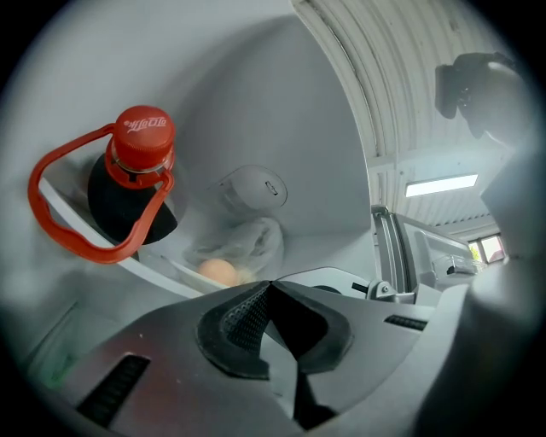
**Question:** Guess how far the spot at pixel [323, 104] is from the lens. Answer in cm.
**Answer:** 12.5 centimeters

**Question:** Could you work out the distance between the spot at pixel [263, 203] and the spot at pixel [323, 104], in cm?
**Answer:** 21.6 centimeters

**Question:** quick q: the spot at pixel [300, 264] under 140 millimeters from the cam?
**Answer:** no

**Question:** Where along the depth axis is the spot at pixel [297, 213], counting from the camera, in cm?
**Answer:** 30.1 centimeters

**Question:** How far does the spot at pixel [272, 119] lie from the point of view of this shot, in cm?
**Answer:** 15.5 centimeters

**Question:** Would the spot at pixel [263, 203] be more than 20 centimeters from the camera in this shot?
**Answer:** yes

